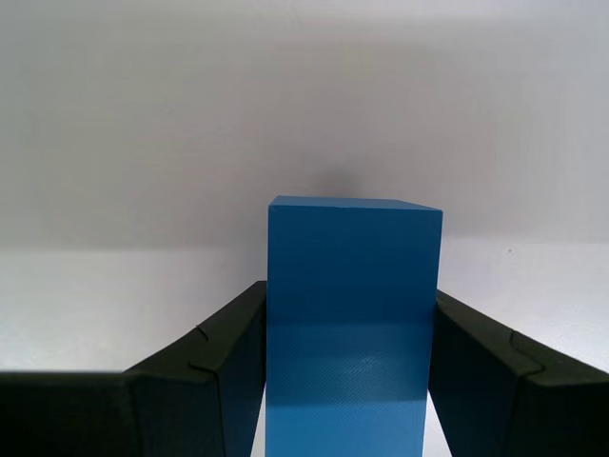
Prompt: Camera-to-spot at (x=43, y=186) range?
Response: 12.8 cm.

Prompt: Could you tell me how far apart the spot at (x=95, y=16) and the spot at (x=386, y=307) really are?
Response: 13.1 cm.

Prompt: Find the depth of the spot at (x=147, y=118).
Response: 12.7 cm.

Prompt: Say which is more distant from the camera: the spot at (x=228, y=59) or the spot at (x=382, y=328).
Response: The spot at (x=228, y=59).

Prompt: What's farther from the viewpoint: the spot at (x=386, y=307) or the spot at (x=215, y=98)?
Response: The spot at (x=215, y=98).

